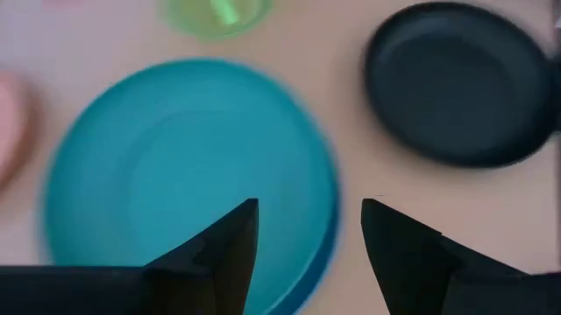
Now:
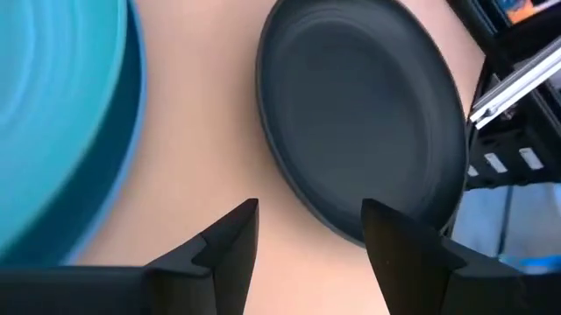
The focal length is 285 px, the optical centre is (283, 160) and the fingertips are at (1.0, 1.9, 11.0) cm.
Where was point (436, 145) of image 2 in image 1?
[523, 79]
